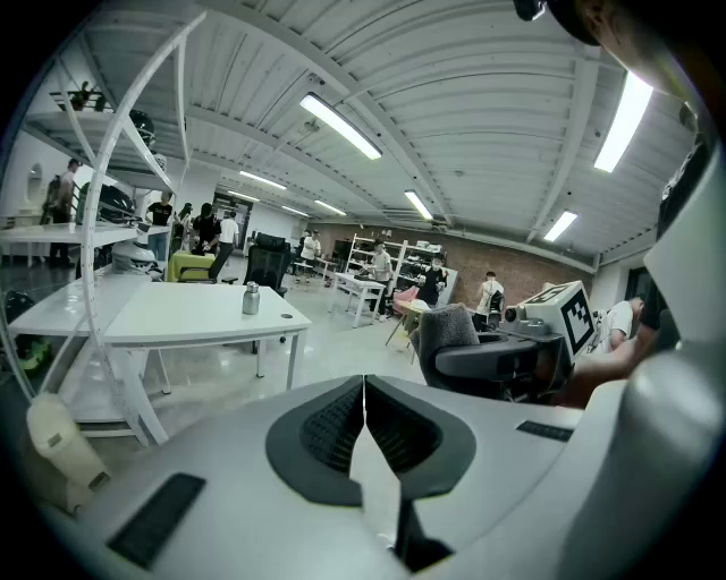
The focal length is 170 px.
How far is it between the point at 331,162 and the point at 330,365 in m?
3.667

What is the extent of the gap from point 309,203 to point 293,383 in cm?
561.1

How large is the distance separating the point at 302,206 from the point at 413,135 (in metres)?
4.439

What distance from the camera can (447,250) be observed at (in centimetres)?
436.4

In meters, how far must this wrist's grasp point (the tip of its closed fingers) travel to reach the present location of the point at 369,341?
2.503

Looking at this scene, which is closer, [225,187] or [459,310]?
[459,310]

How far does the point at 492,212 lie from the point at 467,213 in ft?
1.987

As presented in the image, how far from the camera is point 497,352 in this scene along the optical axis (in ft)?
0.399

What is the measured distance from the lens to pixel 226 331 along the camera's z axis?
19.81 inches

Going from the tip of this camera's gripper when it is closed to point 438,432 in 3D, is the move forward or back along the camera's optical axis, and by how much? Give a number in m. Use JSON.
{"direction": "back", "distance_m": 0.059}

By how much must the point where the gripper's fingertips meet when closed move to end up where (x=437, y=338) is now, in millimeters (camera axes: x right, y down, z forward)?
(63, -9, 42)

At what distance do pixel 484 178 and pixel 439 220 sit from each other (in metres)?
2.049

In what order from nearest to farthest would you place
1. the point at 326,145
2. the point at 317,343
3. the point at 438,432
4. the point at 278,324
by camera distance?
the point at 438,432 < the point at 278,324 < the point at 317,343 < the point at 326,145

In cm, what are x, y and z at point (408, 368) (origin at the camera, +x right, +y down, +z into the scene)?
(58.3, 98.8, 202.7)

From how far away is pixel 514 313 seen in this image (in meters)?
0.169

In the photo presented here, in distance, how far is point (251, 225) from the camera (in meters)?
4.908

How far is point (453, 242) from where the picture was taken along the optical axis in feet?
14.036

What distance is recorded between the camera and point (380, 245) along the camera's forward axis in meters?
3.188

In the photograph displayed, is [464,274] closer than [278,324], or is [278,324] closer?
[278,324]

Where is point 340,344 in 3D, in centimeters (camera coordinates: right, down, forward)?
(-29.3, 72.0, 221.5)

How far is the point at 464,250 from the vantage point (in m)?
4.109

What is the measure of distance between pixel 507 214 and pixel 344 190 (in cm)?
403.3

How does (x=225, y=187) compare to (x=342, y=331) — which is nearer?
(x=342, y=331)

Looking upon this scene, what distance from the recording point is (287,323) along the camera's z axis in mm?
712

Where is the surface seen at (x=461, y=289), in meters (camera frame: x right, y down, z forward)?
(2.568, -0.044, 4.130)

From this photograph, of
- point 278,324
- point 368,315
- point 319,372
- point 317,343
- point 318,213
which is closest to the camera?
point 278,324

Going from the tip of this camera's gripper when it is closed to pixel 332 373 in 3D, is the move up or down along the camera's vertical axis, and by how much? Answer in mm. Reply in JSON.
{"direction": "down", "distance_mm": 780}
